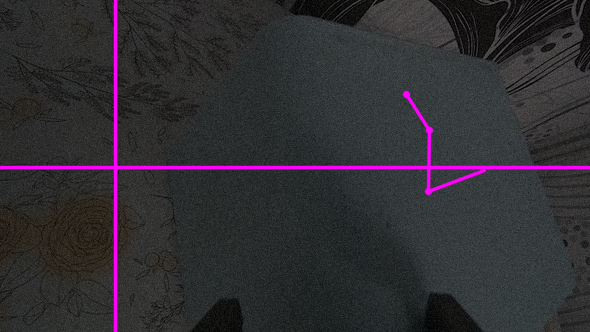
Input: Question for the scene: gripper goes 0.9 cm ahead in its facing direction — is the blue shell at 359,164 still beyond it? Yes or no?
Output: yes
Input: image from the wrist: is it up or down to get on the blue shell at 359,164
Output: up
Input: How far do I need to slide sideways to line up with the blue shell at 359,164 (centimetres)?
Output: right 1.0
